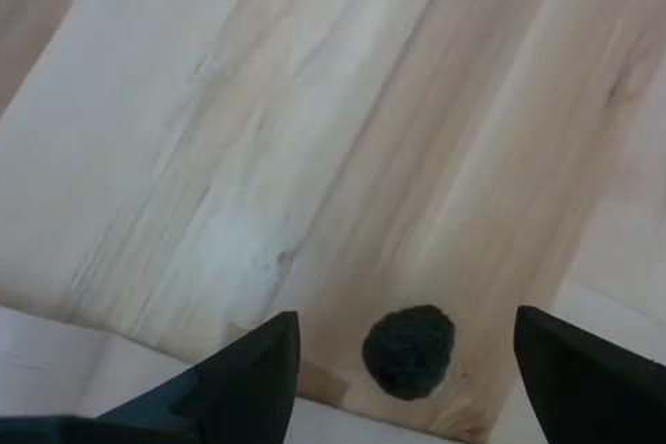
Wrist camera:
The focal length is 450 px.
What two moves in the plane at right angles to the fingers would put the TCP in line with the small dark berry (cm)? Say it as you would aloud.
right: zero centimetres and down: one centimetre
